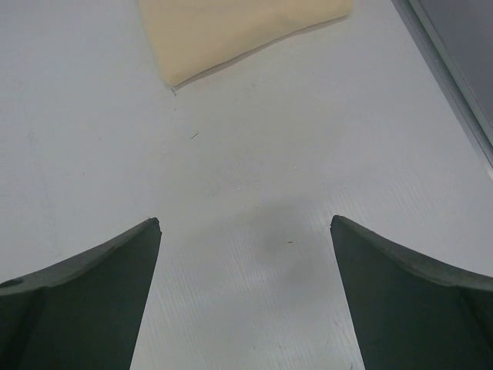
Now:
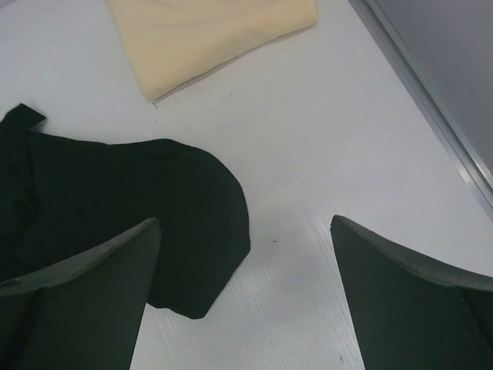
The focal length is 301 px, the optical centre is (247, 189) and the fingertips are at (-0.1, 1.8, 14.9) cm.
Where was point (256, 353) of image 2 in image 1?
[263, 356]
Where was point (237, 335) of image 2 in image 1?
[245, 336]
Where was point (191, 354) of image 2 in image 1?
[197, 352]
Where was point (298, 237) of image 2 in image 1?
[305, 233]
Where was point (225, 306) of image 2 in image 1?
[234, 305]
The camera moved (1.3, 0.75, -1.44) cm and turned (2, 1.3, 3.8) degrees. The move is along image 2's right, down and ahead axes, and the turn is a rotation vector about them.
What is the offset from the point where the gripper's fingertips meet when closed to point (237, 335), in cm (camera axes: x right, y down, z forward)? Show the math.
Same point in image 1: (245, 336)
Lens distortion: small
Corrected for the turn = (245, 336) rotated by (-2, -1.3, -3.8) degrees = (248, 349)
Parallax in y = 349 - 335 = 14 px
Pixels from centre = 349 - 189 = 160 px
Depth = (focal length * move down - pixels from centre * move ahead) / parallax = (301 * 0.75 - 160 * (-1.44)) / 14 = (225.75 - (-230.4)) / 14 = 456.15 / 14 = 32.6 cm
Right of the camera ~ -1.1 cm
Down from the camera ~ 16.0 cm
From the fingertips = (right, down, depth) - fingertips = (-1.1, 16.0, 32.6) - (-0.1, 1.8, 14.9) = (-1.0, 14.2, 17.7) cm
Would the fingertips close on that exact spot? no
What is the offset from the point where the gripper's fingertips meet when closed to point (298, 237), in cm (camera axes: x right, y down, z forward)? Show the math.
Same point in image 1: (305, 233)
Lens distortion: small
Corrected for the turn = (305, 233) rotated by (-2, -1.3, -3.8) degrees = (301, 240)
Parallax in x = 301 - 298 = 3 px, too small to triangulate
Depth by eye ~ 34.6 cm
Right of the camera = (x - centre x) * depth / focal length = (298 - 247) * 34.6 / 301 = 5.9 cm
Down from the camera = (y - centre y) * depth / focal length = (237 - 189) * 34.6 / 301 = 5.5 cm
From the fingertips = (right, down, depth) - fingertips = (5.9, 5.5, 34.6) - (-0.1, 1.8, 14.9) = (6.0, 3.7, 19.7) cm
Would the fingertips close on that exact spot? no
